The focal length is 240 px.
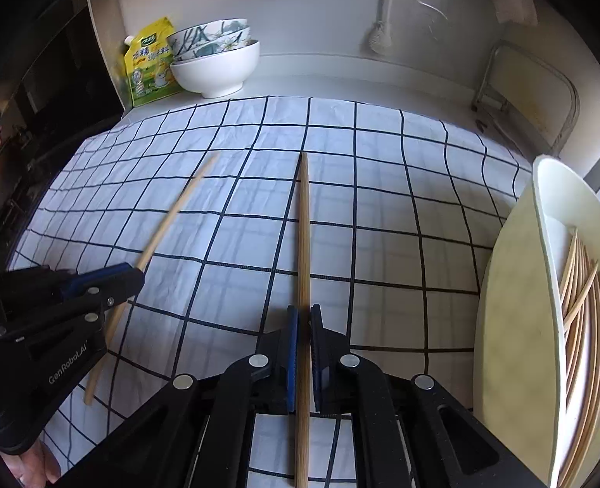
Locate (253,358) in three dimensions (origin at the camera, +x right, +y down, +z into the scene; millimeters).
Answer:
(-16, 38, 72)

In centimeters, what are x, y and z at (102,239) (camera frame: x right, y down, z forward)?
(-17.6, -0.7, 15.9)

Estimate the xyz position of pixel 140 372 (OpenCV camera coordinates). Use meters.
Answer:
(-0.098, 0.076, 0.105)

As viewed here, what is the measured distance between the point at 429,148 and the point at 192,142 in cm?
24.2

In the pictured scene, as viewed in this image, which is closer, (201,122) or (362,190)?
(362,190)

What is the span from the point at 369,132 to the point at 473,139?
11.5 cm

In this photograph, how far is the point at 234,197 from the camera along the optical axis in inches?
6.86

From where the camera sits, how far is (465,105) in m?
0.30

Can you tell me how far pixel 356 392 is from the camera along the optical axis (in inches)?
2.37

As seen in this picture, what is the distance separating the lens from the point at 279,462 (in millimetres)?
82

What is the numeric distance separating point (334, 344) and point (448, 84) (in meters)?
0.45

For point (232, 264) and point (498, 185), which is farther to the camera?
point (498, 185)

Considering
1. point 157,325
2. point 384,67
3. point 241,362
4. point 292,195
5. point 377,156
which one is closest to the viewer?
point 241,362

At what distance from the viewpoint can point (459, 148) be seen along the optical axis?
0.614ft

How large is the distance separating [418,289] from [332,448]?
105mm

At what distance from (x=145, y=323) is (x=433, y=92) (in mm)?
497

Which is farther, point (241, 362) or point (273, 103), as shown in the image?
point (273, 103)

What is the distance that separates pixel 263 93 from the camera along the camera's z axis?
0.29 meters

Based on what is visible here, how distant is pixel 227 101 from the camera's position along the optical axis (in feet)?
0.76

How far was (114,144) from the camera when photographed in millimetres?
246

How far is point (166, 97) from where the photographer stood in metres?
0.34

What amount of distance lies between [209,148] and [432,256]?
0.715 feet

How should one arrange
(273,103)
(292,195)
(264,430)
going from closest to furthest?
(264,430), (292,195), (273,103)
